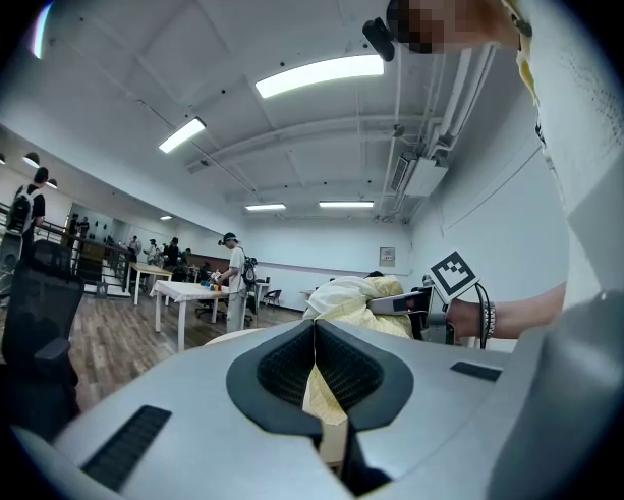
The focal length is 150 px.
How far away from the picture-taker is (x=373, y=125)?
7.368 ft

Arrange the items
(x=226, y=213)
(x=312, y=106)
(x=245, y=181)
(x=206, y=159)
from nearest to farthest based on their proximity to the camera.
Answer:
(x=312, y=106), (x=206, y=159), (x=245, y=181), (x=226, y=213)

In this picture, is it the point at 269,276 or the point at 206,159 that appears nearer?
the point at 206,159

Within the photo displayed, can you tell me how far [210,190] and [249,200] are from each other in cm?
151.7

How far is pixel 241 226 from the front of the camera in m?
6.627

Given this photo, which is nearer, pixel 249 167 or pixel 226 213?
pixel 249 167

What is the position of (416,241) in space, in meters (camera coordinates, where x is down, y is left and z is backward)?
(-0.232, -3.218, -4.190)

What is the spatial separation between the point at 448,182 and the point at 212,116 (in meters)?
5.084

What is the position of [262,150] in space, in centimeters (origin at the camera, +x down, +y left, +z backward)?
(-223.0, 112.4, -298.8)

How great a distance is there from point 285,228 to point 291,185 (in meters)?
2.170

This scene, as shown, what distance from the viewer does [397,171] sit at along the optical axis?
2.537 meters

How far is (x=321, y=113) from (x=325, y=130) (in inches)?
15.13

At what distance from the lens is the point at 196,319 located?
9.753 ft

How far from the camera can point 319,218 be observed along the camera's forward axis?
597.0 cm

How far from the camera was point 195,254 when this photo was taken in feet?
20.835

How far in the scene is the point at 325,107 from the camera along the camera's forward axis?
2.090m

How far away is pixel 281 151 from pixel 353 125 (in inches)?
68.68

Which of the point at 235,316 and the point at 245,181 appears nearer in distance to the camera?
the point at 235,316

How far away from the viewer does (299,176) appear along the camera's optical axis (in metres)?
4.005

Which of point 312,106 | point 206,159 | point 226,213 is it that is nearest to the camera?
point 312,106

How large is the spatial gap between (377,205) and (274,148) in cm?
342.7

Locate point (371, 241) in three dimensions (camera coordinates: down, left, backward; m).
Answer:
(-0.282, -2.089, -5.241)

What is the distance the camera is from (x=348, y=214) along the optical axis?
5384 mm
